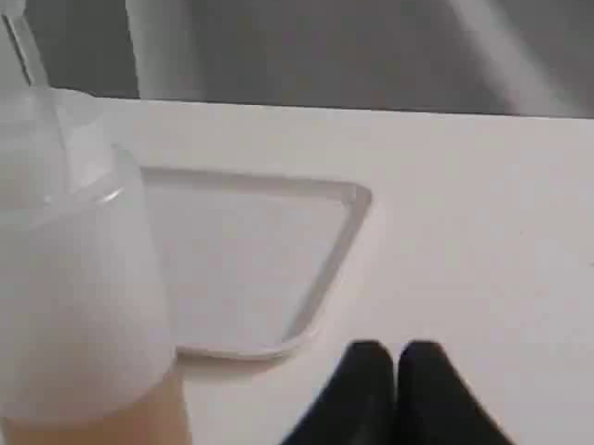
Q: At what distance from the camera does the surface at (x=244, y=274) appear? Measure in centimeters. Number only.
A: 51.8
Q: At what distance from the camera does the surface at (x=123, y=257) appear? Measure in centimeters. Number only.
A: 31.0
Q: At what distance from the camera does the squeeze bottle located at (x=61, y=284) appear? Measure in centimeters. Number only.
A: 29.7
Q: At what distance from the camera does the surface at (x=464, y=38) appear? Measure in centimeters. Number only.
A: 86.1
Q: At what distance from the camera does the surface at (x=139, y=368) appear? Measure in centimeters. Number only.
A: 33.0
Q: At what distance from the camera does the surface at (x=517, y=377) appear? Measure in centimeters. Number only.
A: 41.4
